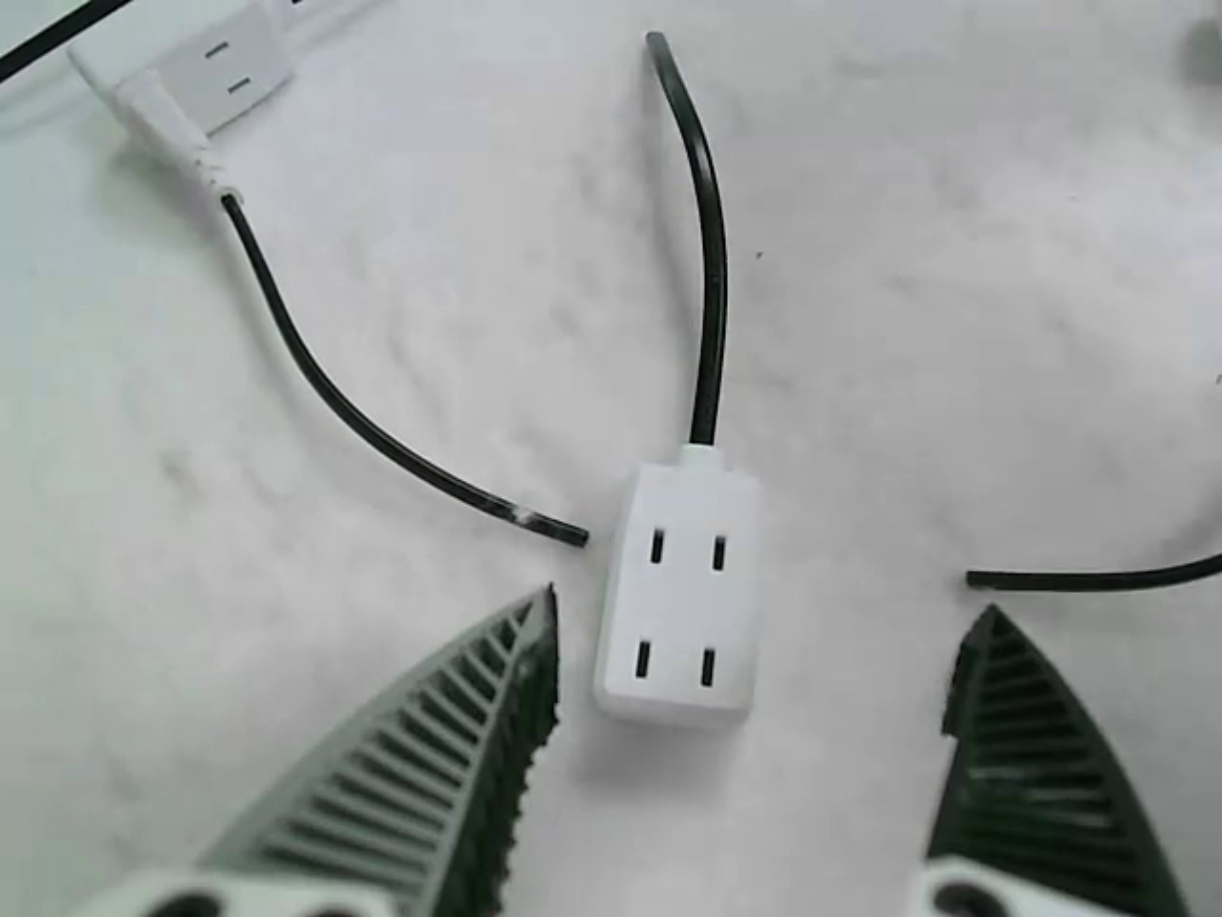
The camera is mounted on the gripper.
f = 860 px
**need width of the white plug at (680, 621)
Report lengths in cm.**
2.7 centimeters

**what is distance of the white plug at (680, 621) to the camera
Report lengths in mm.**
161 millimeters

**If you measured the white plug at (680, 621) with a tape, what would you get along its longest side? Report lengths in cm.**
5.7 centimeters

